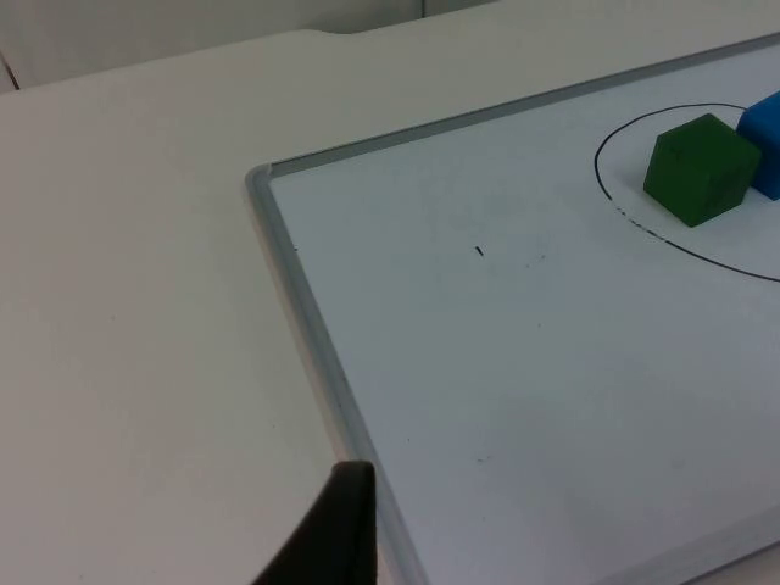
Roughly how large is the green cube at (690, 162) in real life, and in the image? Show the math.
True size ≈ 7.7 cm
Edges: (657, 138), (741, 200)
Size in the image = sqrt((741 - 657)^2 + (200 - 138)^2) = 104 px
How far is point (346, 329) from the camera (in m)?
0.484
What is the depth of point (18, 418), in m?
0.449
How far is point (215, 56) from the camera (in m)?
0.706
